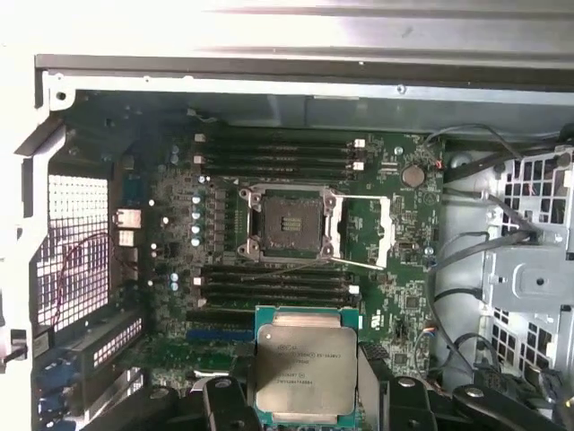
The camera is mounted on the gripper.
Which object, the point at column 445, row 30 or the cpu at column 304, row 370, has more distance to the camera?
point at column 445, row 30
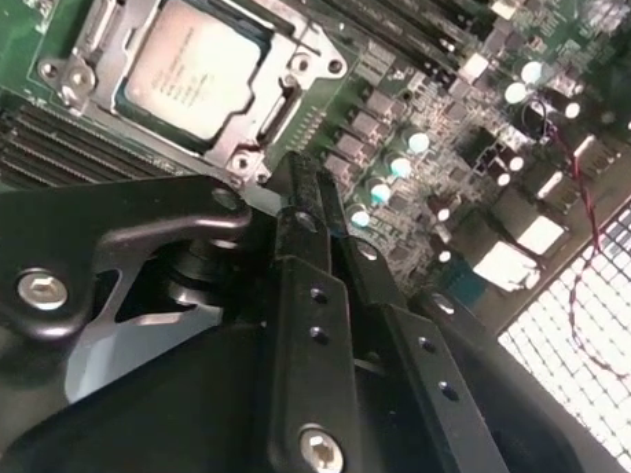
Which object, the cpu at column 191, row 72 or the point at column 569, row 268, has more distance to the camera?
point at column 569, row 268
